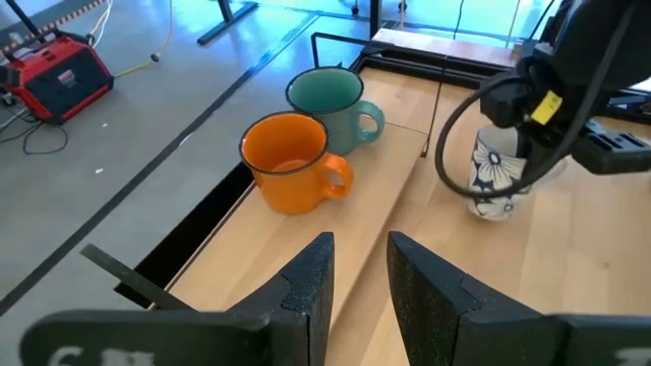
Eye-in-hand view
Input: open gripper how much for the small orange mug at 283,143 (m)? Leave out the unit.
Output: 0.098
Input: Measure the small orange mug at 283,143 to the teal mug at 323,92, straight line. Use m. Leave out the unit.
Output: 0.112
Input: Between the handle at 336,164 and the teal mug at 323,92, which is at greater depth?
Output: teal mug
